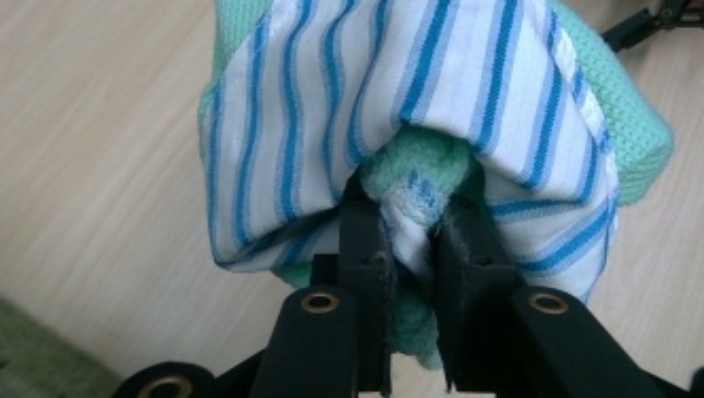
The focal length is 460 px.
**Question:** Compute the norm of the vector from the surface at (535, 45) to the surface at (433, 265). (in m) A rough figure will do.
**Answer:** about 0.05 m

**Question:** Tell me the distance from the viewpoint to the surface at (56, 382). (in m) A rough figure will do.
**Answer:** about 0.20 m

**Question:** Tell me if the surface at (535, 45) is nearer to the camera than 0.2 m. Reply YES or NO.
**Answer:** YES

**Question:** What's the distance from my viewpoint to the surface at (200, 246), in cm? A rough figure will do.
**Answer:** about 28 cm

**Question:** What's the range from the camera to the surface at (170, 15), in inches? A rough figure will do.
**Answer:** about 13 in

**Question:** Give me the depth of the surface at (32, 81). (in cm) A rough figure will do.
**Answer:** about 32 cm

